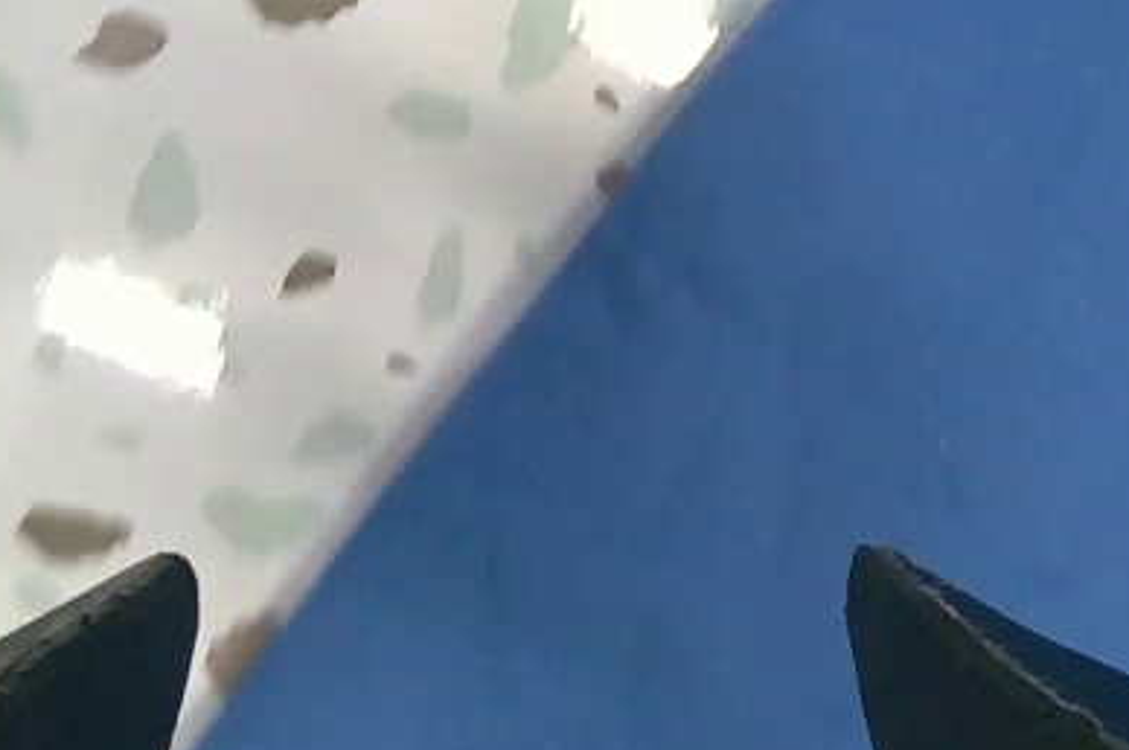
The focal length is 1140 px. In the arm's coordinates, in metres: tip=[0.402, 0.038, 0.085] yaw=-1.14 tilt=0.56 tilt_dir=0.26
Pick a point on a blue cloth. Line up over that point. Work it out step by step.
Blue cloth: at (1054, 265)
Where the gripper would land: (499, 410)
Gap right in the picture ~ 0.105 m
Gap up in the picture ~ 0.025 m
Picture right, in the arm's axes = (cos(yaw), sin(yaw)) = (cos(-1.14), sin(-1.14)) = (0.418, -0.909)
Picture up, in the arm's axes = (-sin(yaw), cos(yaw)) = (0.909, 0.418)
Move = gap right * picture right + gap up * picture up = 0.105 * (0.418, -0.909) + 0.025 * (0.909, 0.418) = (0.067, -0.085) m
Target = tip + move = (0.402, 0.038) + (0.067, -0.085) = (0.469, -0.047) m
Distance to move = sqrt(0.067**2 + (-0.085)**2) = 0.108 m
Lined up to begin with (within 0.02 m)? 0.108 >= 0.02, so no
